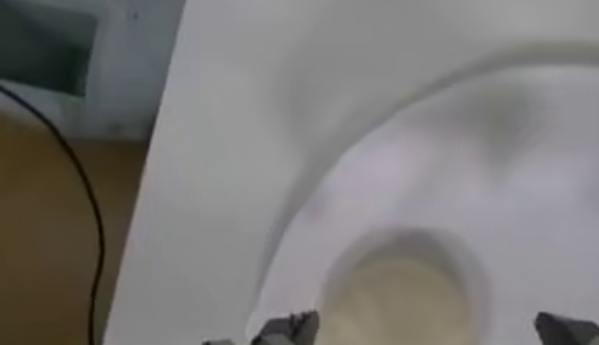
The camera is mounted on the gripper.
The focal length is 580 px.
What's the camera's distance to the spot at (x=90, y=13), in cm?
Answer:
~89.7 centimetres
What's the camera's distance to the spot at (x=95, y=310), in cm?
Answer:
~111.8 centimetres
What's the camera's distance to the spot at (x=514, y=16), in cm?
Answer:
~31.0 centimetres
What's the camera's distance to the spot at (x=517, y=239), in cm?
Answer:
~29.4 centimetres
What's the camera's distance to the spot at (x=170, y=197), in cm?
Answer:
~33.3 centimetres
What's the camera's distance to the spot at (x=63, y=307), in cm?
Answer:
~113.0 centimetres
